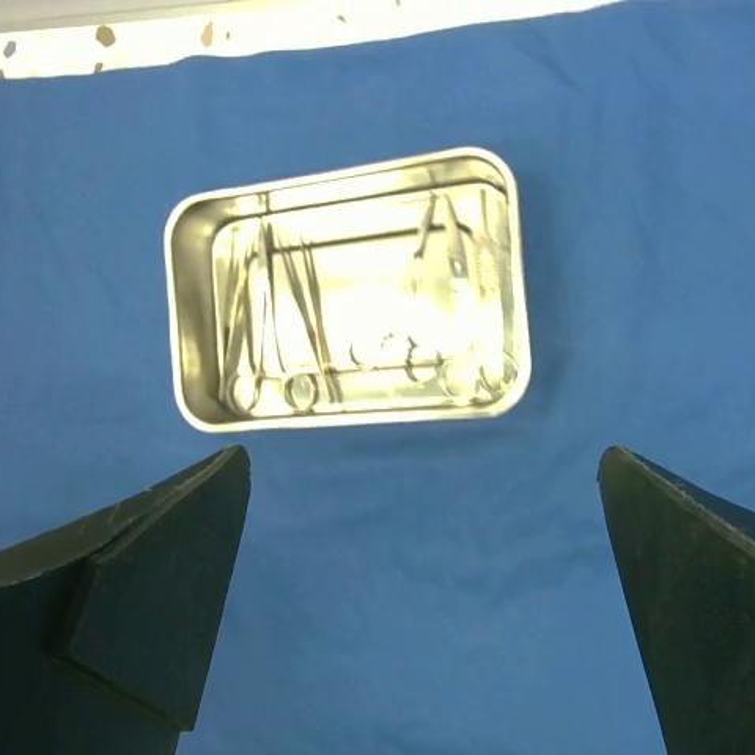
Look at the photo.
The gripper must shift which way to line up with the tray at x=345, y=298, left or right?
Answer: For alignment with the tray at x=345, y=298, the direction of travel is left.
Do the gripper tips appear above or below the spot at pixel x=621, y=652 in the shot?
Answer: The gripper tips appear above the spot at pixel x=621, y=652 in the shot.
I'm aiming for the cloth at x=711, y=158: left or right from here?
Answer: Relative to the gripper, the cloth at x=711, y=158 is on the right.
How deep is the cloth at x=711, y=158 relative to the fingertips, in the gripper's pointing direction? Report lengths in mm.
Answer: The fingertips would come level with the cloth at x=711, y=158 after a forward move of 265 millimetres.
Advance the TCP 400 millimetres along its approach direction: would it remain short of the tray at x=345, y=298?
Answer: nope
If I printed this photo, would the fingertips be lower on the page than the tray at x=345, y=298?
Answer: Yep.
